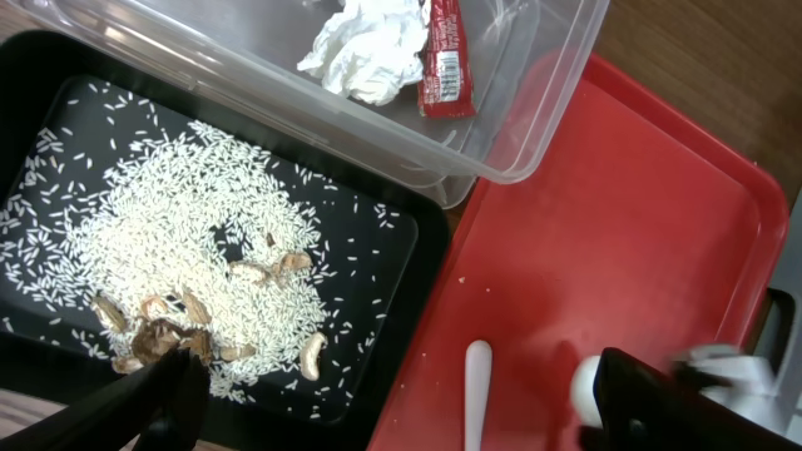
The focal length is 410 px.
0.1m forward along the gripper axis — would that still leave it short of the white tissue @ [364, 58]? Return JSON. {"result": true}
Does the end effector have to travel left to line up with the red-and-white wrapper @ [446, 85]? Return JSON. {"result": false}
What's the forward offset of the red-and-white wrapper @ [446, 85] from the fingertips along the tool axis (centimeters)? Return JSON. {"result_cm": 22}
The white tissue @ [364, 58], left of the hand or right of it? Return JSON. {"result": "left"}
